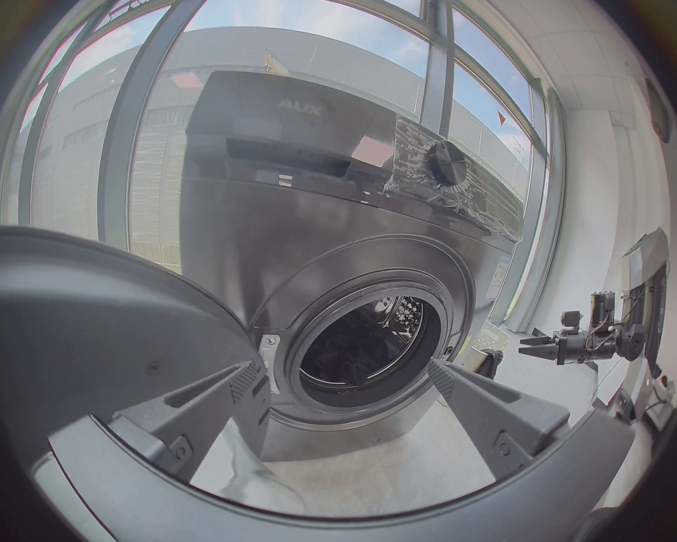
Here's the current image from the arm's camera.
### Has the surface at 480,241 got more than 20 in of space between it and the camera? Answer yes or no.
No

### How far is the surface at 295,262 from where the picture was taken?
~7.6 in

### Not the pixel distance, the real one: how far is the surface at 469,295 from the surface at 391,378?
~10.8 in

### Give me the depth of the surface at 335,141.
~6.0 in

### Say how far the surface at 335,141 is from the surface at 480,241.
~10.8 in

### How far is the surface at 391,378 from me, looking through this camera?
~16.1 in

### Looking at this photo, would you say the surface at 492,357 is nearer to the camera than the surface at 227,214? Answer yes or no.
No

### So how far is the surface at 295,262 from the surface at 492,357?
~31.5 in

